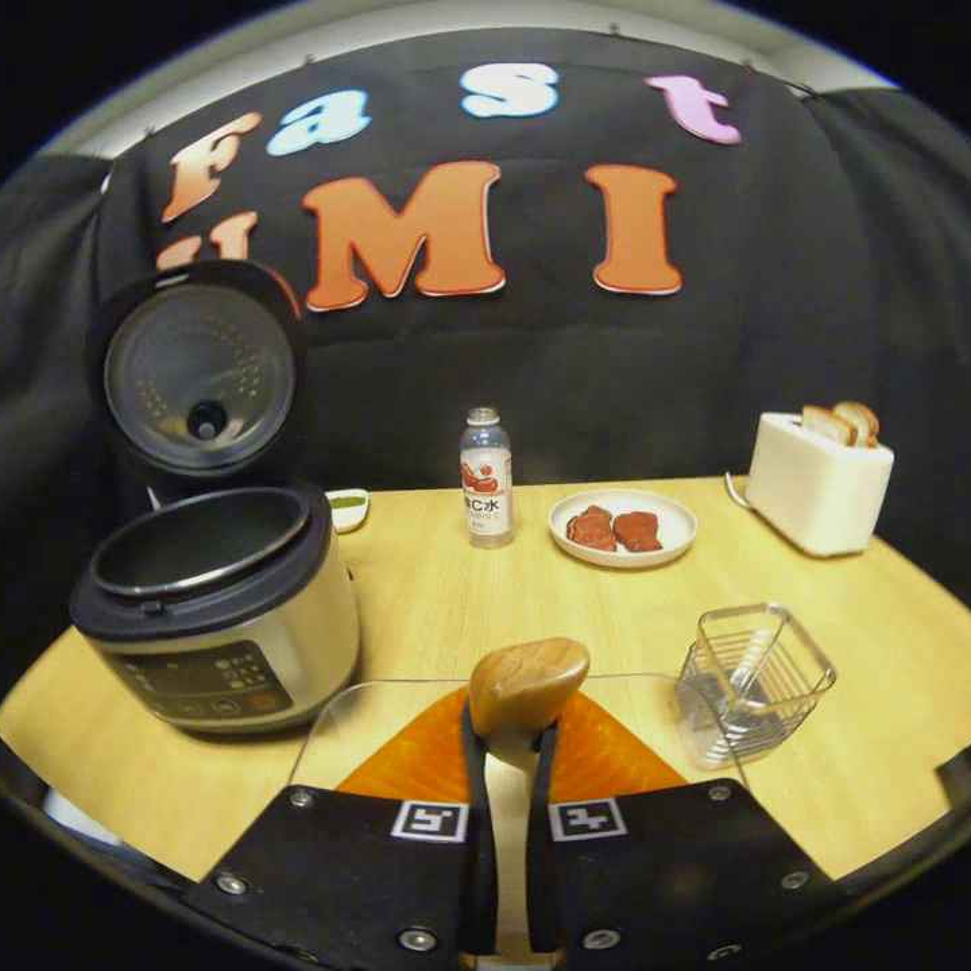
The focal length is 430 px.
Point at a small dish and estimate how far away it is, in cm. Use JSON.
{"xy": [625, 501], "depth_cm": 65.8}
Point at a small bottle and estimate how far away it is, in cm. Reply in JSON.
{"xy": [486, 453], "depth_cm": 52.3}
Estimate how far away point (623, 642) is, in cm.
37.3
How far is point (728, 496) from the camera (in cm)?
69.2
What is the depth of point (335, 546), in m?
0.315
